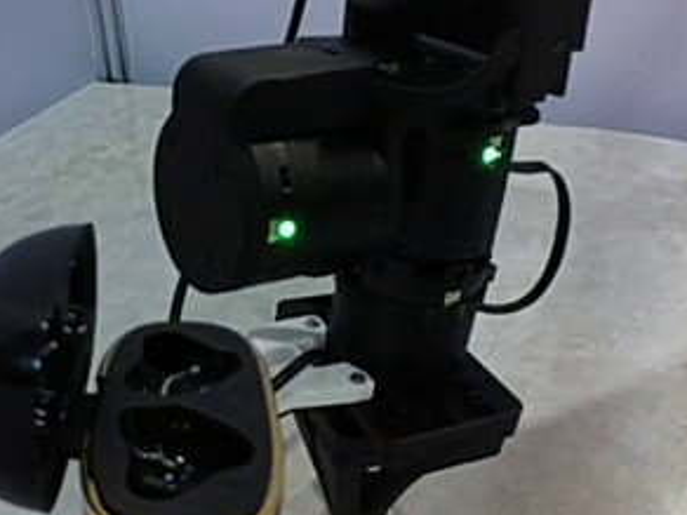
1. Can you tell how far the spot at pixel (549, 8) is from the camera?
(A) 5.6 inches
(B) 14.9 inches
(C) 9.1 inches
(C)
2. i need the depth for the spot at pixel (139, 295)
(A) 32.4 inches
(B) 21.3 inches
(B)
3. Find the depth of the spot at pixel (535, 419).
(A) 17.0 inches
(B) 9.5 inches
(A)
4. Please tell me the depth of the spot at pixel (488, 436) as seen from the camera.
(A) 11.8 inches
(B) 24.1 inches
(C) 16.9 inches
(A)
5. Camera distance of the spot at pixel (147, 111)?
(A) 33.5 inches
(B) 49.8 inches
(A)
